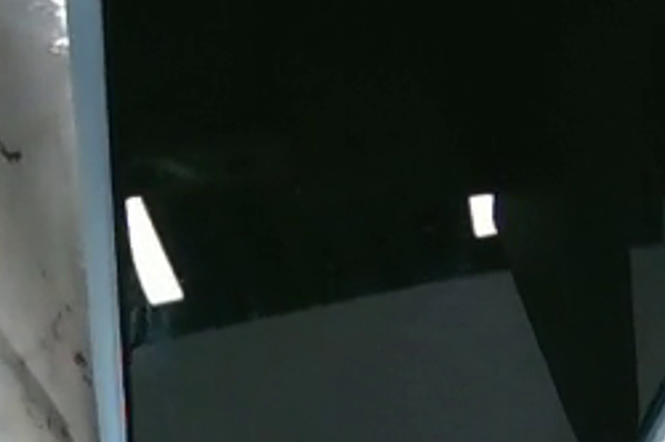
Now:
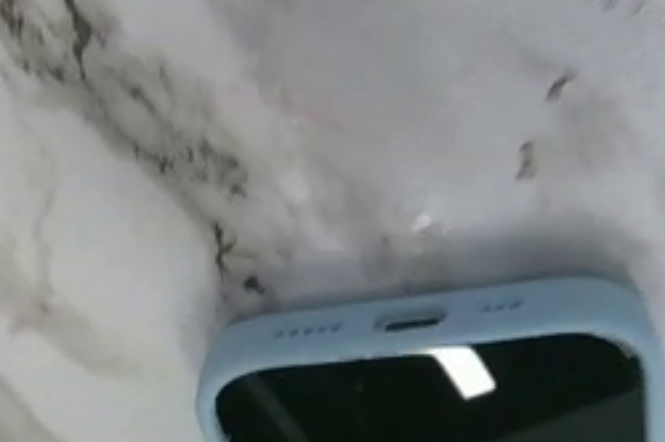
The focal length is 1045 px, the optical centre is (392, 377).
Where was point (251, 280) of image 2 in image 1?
out of view
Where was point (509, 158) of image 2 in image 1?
out of view
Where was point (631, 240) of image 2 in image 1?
out of view
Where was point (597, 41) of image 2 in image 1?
out of view
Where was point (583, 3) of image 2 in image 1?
out of view
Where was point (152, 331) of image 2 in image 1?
out of view
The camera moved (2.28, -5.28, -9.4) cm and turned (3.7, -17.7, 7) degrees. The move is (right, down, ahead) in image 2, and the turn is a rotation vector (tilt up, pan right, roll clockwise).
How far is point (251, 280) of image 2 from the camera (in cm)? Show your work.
Same point in image 1: out of view, so can't triangulate
Depth by eye ≈ 16.5 cm
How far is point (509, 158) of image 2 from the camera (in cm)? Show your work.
Same point in image 1: out of view, so can't triangulate
Depth by eye ≈ 14.8 cm
